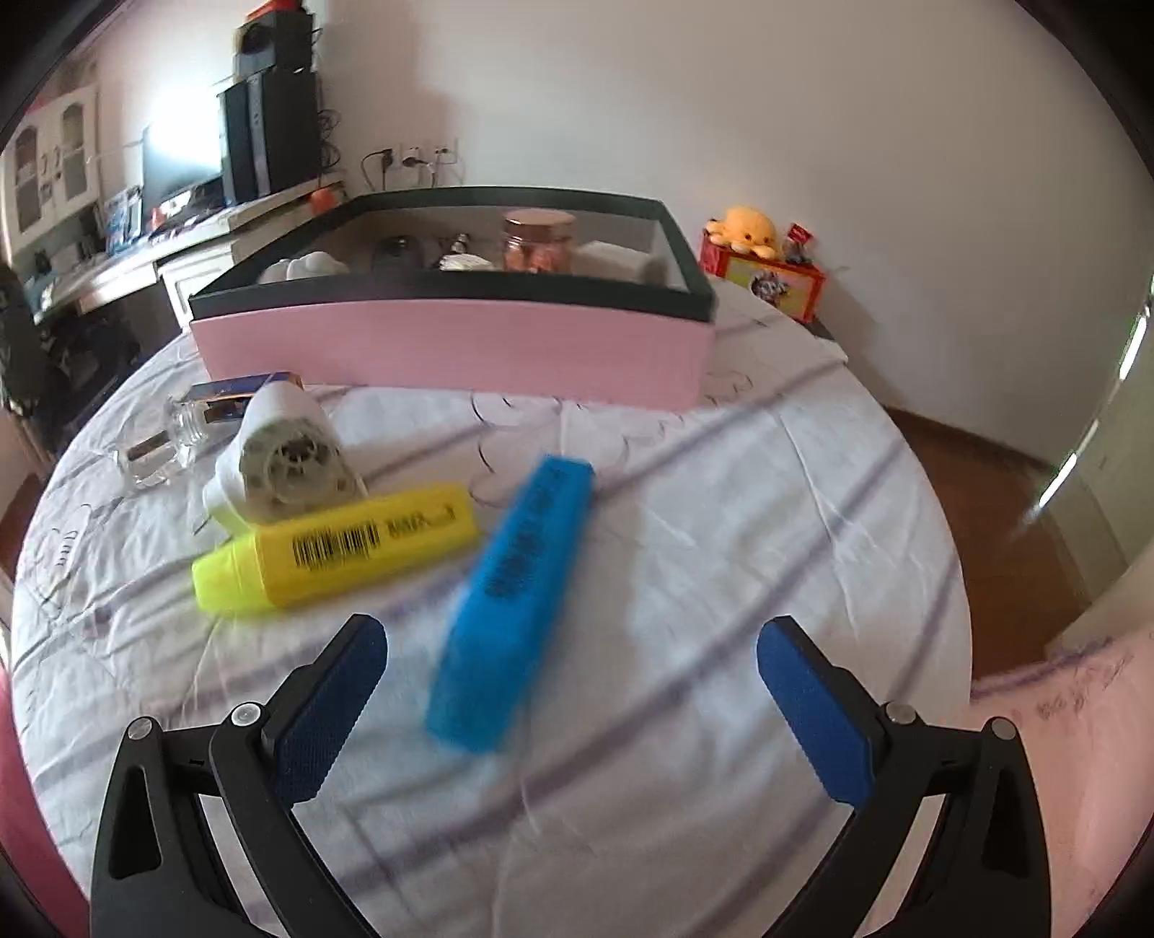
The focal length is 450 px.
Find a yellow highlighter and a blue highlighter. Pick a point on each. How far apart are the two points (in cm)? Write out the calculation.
Yellow highlighter: pixel (282, 565), depth ≈ 11.6 cm
Blue highlighter: pixel (498, 636), depth ≈ 10.6 cm
Offset in the image plane ≈ 7.3 cm
Depth offset = 11.6 - 10.6 = 1.0 cm
Distance = √(offset in the image plane² + depth offset²) = √(7.3² + 1.0²) = 7.4 cm
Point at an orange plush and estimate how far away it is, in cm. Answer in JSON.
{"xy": [747, 229], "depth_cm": 91.3}
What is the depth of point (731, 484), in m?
0.168
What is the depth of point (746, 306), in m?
0.295
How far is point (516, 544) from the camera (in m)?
0.127
